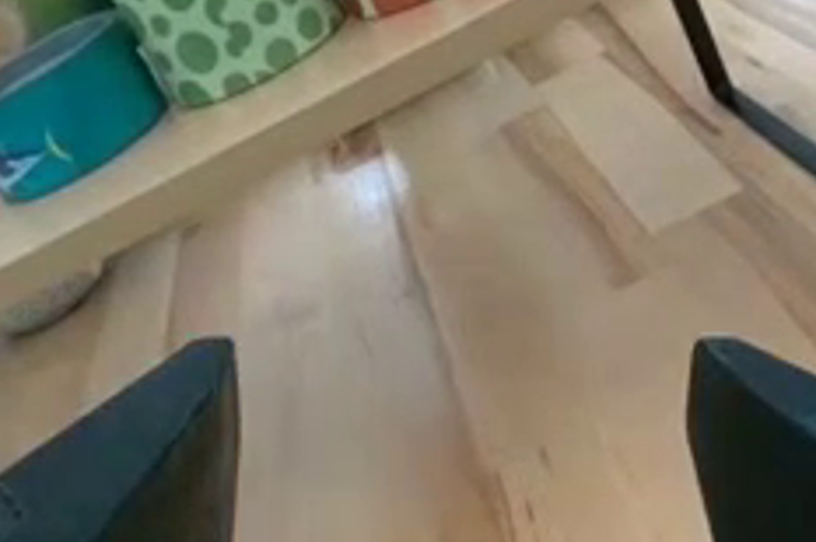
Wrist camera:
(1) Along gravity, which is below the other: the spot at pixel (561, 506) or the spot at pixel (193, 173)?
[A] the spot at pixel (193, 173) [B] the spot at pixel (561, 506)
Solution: [B] the spot at pixel (561, 506)
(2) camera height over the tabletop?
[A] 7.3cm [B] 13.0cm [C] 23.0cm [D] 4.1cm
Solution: [C] 23.0cm
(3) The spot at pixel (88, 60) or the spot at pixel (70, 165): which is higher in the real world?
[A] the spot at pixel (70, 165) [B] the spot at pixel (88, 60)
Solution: [B] the spot at pixel (88, 60)
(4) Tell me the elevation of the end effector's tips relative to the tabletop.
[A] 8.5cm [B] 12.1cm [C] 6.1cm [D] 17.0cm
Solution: [D] 17.0cm
